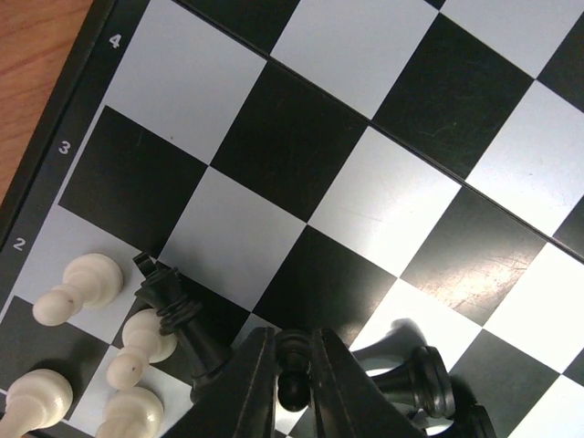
Tell me how far into the scene the leaning black king at pixel (178,315) sits, measured from the camera. Answer in cm. 9.4 cm
The white pawns at pixel (84,283) — depth? Answer in cm. 9.4 cm
How distant is the board at pixel (292,137) from the white pawns at pixel (84,283)? Answer in cm. 6.7 cm
How far is it from the leaning black king at pixel (178,315) over to the point at (454,358)? Answer in cm. 8.4 cm
Quick one: depth of the point at (255,193)? Answer in cm. 9.9 cm
If I'm looking through this camera, how far away is the board at pixel (292,137)? Answer in cm. 9.6 cm
I'd like the distance from the camera to the point at (233,137). Answer in cm. 9.6 cm
